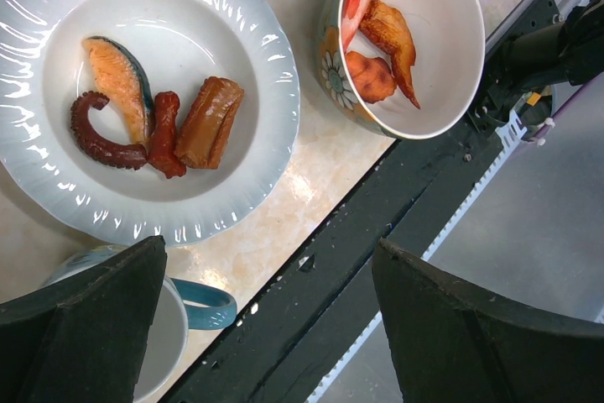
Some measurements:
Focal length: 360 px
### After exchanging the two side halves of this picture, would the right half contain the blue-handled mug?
yes

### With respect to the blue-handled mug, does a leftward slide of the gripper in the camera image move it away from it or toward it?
toward it

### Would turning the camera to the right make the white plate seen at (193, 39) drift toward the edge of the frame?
yes

